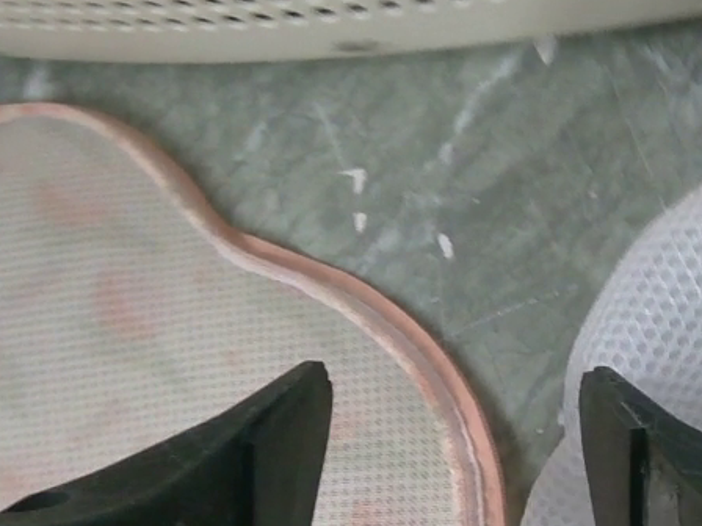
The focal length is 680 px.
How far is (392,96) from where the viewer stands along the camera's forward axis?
0.24 metres

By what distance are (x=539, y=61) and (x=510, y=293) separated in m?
0.08

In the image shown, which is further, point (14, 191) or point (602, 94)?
point (14, 191)

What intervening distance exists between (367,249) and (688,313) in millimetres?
112

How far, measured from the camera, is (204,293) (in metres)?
0.25

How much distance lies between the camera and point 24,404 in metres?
0.25

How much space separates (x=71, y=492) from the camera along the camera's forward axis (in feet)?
0.28

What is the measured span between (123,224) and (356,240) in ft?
0.28

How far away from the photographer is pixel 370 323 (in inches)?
8.89

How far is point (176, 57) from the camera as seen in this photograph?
0.26 metres

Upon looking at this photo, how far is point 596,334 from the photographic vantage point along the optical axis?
6.40 inches

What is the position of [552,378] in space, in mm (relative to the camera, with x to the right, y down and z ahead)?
(61, 35, 200)

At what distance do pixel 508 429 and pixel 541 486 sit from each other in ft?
0.10

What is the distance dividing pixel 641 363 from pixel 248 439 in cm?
10.0

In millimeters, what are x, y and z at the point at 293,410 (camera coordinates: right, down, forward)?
(-10, 27, 125)

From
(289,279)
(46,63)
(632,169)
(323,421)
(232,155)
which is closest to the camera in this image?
(323,421)

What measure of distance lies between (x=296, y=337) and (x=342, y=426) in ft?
0.11

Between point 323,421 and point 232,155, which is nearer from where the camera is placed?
point 323,421

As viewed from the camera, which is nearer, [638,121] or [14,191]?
[638,121]

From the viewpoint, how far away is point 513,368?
20.5 centimetres

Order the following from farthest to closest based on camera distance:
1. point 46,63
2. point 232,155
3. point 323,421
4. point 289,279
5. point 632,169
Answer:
point 46,63
point 232,155
point 289,279
point 632,169
point 323,421

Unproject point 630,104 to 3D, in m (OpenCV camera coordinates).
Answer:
(0.090, -0.052, 0.209)

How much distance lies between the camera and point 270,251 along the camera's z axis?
24.6cm
